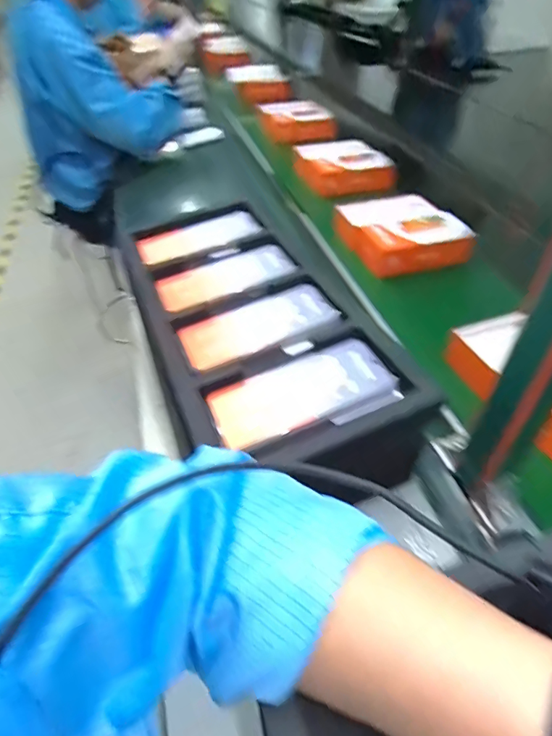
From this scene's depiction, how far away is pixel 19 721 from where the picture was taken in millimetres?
180

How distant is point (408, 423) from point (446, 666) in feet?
0.815

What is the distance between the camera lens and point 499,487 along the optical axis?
1.598 feet

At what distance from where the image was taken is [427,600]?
0.187 m

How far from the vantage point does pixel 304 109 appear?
4.649 feet

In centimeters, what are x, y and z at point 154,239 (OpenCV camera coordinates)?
(-18.1, -19.2, 66.9)

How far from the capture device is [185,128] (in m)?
1.437

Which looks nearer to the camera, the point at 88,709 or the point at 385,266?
the point at 88,709

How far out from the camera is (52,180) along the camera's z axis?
1.285 metres

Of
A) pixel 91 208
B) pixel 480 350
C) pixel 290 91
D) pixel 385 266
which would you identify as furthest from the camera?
pixel 290 91

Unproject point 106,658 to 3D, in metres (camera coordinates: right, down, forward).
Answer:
(-0.077, 0.132, 0.204)

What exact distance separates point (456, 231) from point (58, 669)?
86.3 cm

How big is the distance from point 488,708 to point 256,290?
0.460 m

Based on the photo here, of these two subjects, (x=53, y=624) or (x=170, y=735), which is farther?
(x=170, y=735)

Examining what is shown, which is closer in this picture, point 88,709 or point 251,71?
point 88,709

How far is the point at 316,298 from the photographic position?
20.56 inches

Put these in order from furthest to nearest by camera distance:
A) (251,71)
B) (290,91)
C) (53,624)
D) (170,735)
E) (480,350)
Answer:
(290,91) → (251,71) → (480,350) → (170,735) → (53,624)

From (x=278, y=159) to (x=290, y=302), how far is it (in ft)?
3.624

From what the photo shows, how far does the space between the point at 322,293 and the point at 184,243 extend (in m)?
0.273

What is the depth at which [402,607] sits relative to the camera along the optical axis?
0.607 ft

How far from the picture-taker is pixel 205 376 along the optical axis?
1.482ft

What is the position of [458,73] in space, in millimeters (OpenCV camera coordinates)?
(777, -1256, 1911)

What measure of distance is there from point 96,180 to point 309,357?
1.045m
